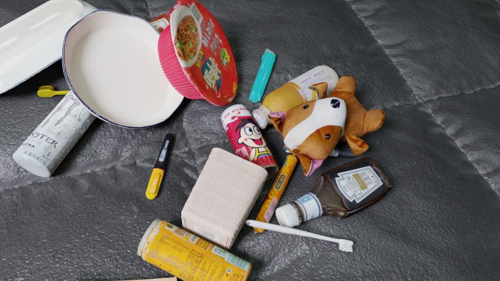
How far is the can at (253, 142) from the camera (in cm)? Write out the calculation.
Endpoints: (229, 106), (267, 179)
Real span: about 13.9 cm
Span in the image = sqrt((267 - 229)^2 + (179 - 106)^2) = 82 px
Focal length: about 360 px
Depth = focal length * real span / span in the image = 360 * 13.9 / 82 = 61.0 cm
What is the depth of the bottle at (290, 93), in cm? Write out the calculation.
Endpoints: (253, 117), (336, 73)
Real span: about 17.6 cm
Span in the image = sqrt((336 - 253)^2 + (117 - 73)^2) = 94 px
Depth = focal length * real span / span in the image = 360 * 17.6 / 94 = 67.4 cm
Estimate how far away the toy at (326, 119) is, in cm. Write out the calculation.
Endpoints: (302, 168), (383, 112)
Real span: about 16.5 cm
Span in the image = sqrt((383 - 302)^2 + (168 - 112)^2) = 98 px
Depth = focal length * real span / span in the image = 360 * 16.5 / 98 = 60.6 cm
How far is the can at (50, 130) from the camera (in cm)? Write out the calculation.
Endpoints: (83, 105), (26, 170)
Real span: about 13.5 cm
Span in the image = sqrt((83 - 26)^2 + (170 - 105)^2) = 86 px
Depth = focal length * real span / span in the image = 360 * 13.5 / 86 = 56.5 cm
